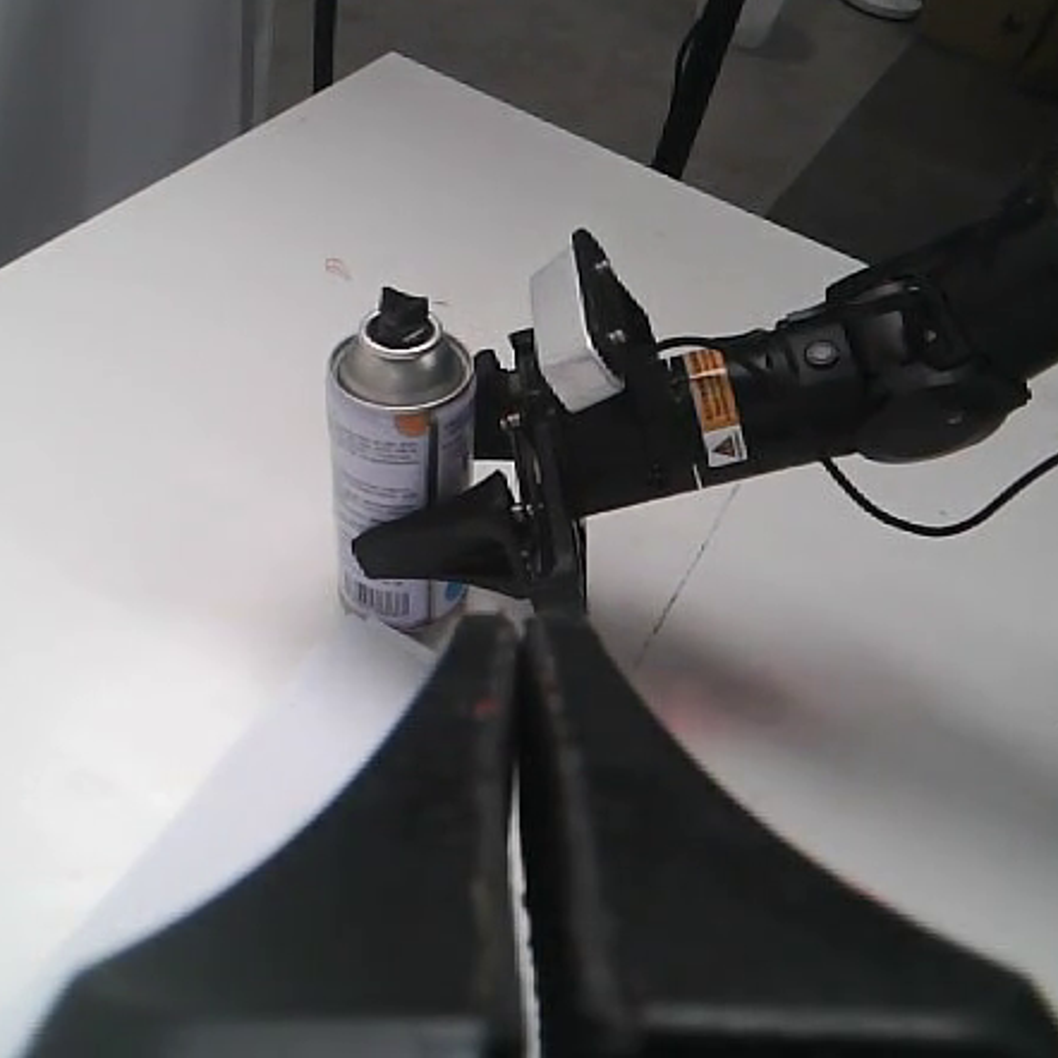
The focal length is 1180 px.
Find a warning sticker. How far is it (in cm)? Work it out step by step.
Pixel: (712, 398)
Endpoints: (696, 349), (732, 463)
Size in the image = √((732 - 696)² + (463 - 349)²) = 120 px
Physical size ≈ 4.3 cm
Depth = focal length × physical size / size in the image = 1180 × 4.3 / 120 = 42.3 cm
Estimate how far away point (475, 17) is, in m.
2.87
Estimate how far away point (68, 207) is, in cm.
112.0
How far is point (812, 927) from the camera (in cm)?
6.3
